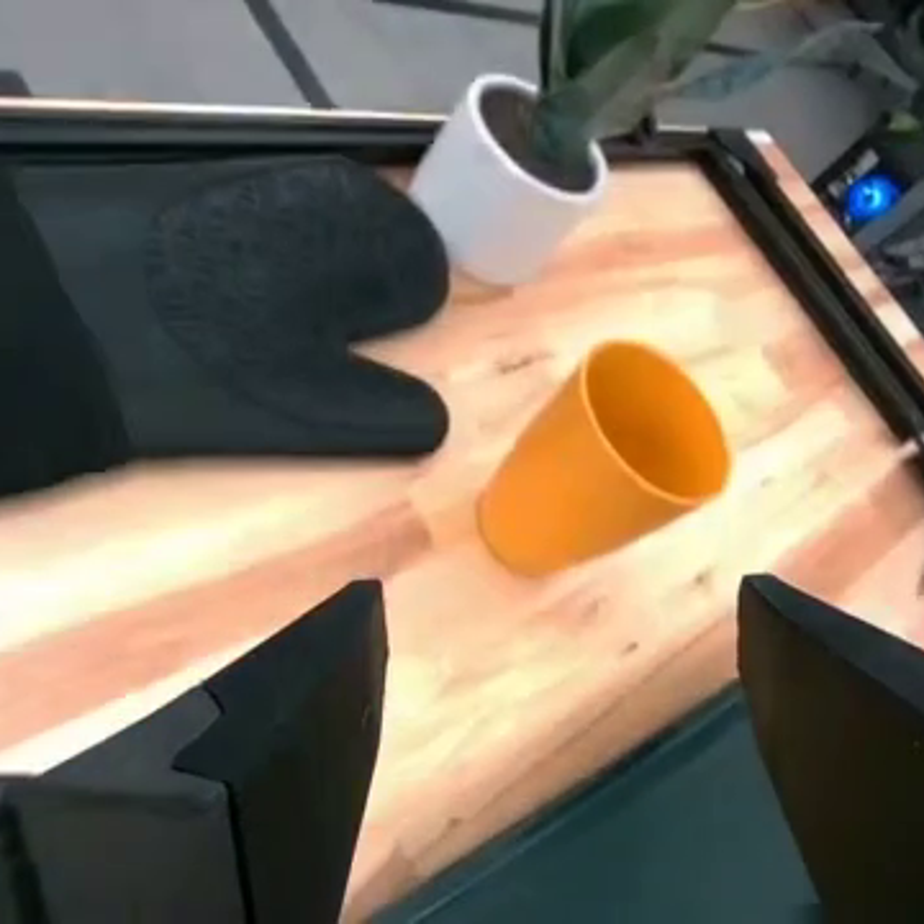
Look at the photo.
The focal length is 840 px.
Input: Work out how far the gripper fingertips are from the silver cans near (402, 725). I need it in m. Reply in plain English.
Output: I can't see the silver cans here.
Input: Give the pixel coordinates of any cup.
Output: (609, 463)
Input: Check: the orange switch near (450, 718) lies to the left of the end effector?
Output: This photo doesn't show any orange switch.
